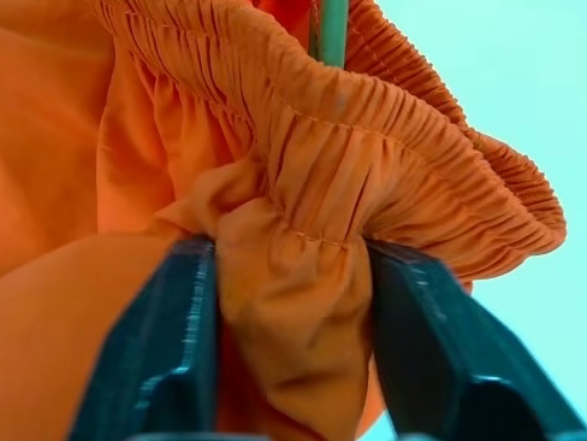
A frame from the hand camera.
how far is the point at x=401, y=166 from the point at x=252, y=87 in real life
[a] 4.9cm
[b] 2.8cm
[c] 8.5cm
b
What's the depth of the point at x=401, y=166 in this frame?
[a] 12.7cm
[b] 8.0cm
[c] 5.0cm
b
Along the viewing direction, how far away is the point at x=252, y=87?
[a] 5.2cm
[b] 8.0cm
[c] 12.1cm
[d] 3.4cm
b
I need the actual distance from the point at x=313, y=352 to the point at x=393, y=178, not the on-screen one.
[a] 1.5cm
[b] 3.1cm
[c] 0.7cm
b
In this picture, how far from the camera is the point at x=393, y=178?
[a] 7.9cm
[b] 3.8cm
a
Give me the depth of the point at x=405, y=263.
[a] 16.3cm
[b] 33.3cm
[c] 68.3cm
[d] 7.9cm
d
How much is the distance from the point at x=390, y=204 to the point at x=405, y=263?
1.1cm.
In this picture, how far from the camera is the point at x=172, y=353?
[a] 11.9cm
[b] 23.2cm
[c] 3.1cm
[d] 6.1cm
d
